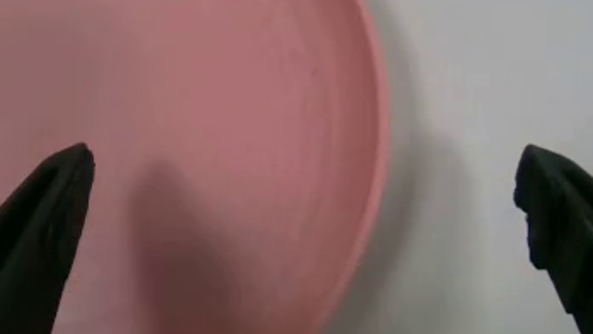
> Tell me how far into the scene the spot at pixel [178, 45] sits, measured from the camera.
Estimated at 146 mm.
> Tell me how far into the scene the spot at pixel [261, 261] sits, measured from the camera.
Estimated at 135 mm.
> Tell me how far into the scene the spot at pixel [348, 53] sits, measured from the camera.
Estimated at 140 mm.
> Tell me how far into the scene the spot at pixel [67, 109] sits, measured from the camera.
Estimated at 143 mm.
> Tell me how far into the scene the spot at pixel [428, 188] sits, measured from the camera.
Estimated at 137 mm.
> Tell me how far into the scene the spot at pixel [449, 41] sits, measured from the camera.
Estimated at 146 mm.
